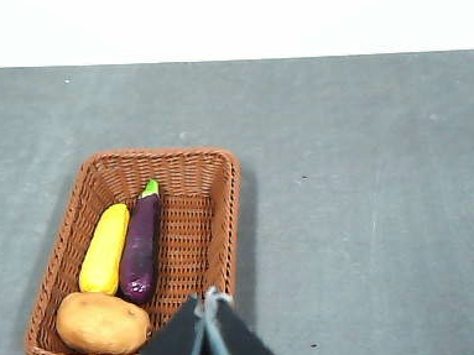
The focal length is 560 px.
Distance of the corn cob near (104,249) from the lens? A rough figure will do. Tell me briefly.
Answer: Roughly 59 centimeters from the viewpoint.
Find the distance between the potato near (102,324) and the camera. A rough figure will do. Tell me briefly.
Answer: Roughly 51 centimeters.
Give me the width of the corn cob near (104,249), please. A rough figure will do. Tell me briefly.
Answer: 4 centimeters, roughly.
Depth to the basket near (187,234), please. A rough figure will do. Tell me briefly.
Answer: Looks like 65 centimeters.
